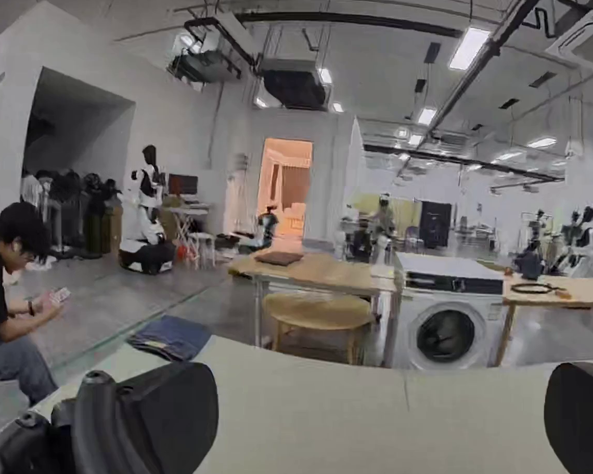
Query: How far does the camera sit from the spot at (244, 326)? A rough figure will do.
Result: About 2.6 metres.
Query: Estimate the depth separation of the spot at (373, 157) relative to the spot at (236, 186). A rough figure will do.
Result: About 1.8 metres.
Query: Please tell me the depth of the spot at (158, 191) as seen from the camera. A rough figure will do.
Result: About 3.7 metres.
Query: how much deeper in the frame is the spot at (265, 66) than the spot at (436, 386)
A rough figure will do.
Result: About 4.1 metres.
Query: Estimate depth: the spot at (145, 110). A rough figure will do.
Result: About 4.6 metres.
